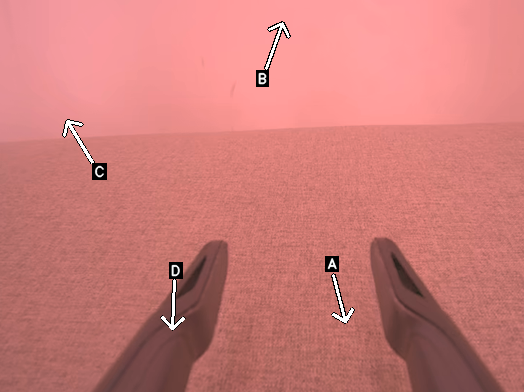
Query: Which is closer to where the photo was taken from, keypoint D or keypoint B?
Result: keypoint D
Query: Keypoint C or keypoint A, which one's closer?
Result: keypoint A
